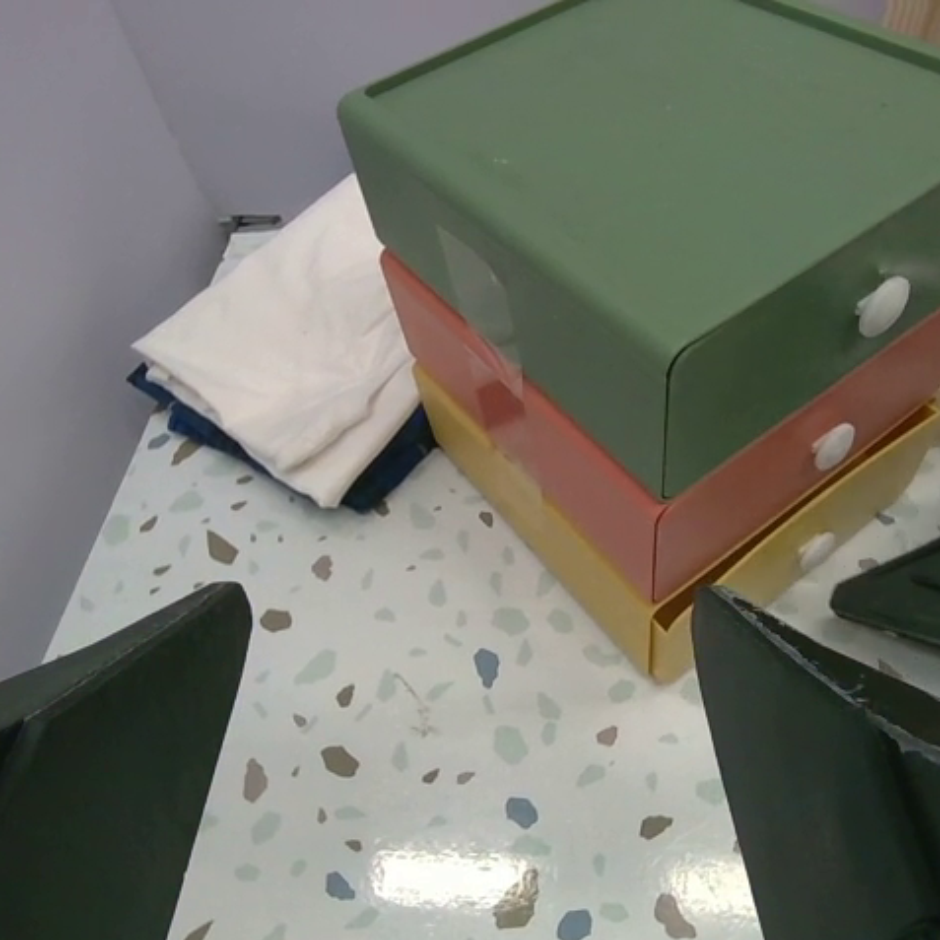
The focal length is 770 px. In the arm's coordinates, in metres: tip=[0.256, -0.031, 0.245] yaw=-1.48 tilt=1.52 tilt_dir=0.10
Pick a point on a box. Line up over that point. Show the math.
Box: pixel (684, 205)
Going straight down, the gripper lands at: (564, 875)
Gap right in the image ≈ 0.064 m
Gap up in the image ≈ 0.147 m
Image right, in the arm's axes = (cos(yaw), sin(yaw)) = (cos(-1.48), sin(-1.48)) = (0.091, -0.996)
Image up, in the arm's axes = (-sin(yaw), cos(yaw)) = (0.996, 0.091)
Move = gap right * image right + gap up * image up = 0.064 * (0.091, -0.996) + 0.147 * (0.996, 0.091) = (0.152, -0.050) m
Target = tip + move = (0.256, -0.031) + (0.152, -0.050) = (0.408, -0.081) m
Distance to move = sqrt(0.152^2 + (-0.050)^2) = 0.160 m
Lined up before the move (within 0.02 m)? 0.160 >= 0.02, so no
